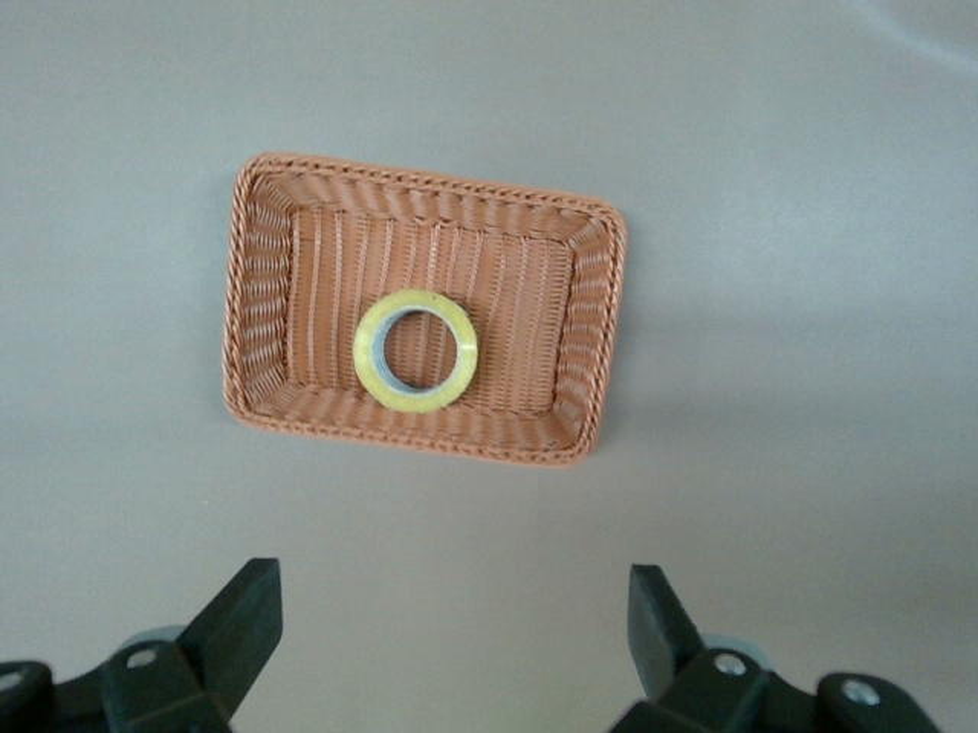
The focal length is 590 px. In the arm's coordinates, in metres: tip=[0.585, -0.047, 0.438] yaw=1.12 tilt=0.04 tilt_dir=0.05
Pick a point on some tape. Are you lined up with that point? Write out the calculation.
Tape: pixel (414, 348)
Where the gripper would land: (476, 382)
Error right in the picture ~ -0.059 m
Error up in the picture ~ 0.036 m
Picture right, in the arm's axes = (cos(yaw), sin(yaw)) = (cos(1.12), sin(1.12)) = (0.436, 0.900)
Picture up, in the arm's axes = (-sin(yaw), cos(yaw)) = (-0.900, 0.436)
Move = error right * picture right + error up * picture up = -0.059 * (0.436, 0.900) + 0.036 * (-0.900, 0.436) = (-0.058, -0.037) m
New position = tip + move = (0.585, -0.047) + (-0.058, -0.037) = (0.527, -0.084) m
Length of the move = sqrt((-0.058)**2 + (-0.037)**2) = 0.069 m
Lined up (within 0.02 m)? 0.069 >= 0.02, so no
